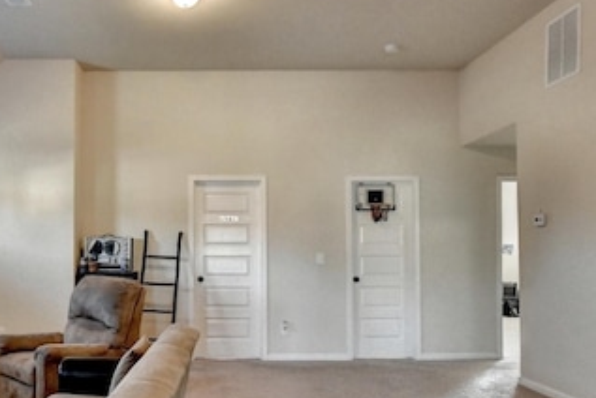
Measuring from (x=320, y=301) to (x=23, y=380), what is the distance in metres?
3.30

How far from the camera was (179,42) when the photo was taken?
198 inches

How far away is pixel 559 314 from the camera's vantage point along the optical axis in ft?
14.9

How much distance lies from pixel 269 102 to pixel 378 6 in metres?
1.80

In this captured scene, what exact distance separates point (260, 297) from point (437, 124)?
276 centimetres

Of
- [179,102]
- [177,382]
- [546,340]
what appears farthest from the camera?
[179,102]

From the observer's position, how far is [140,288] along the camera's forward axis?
391 cm

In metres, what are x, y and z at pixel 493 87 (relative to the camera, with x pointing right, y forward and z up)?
(1.87, 5.60, 1.09)

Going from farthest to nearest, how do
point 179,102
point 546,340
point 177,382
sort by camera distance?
1. point 179,102
2. point 546,340
3. point 177,382

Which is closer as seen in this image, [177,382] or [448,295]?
[177,382]

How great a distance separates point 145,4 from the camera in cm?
423

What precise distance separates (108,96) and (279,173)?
6.88 ft

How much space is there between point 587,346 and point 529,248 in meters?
1.01

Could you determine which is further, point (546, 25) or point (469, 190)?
point (469, 190)

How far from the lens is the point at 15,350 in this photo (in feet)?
11.9

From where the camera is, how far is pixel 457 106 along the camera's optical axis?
6.28 m

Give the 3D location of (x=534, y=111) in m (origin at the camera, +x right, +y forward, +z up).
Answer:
(2.00, 4.96, 0.74)

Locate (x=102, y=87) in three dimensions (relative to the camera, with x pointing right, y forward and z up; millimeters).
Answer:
(-2201, 5722, 1247)

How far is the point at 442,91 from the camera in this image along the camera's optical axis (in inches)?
247

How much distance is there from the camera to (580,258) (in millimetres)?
4356

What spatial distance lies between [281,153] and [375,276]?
1734 mm

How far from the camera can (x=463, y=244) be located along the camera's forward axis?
6.14 metres

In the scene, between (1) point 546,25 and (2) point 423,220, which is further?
(2) point 423,220
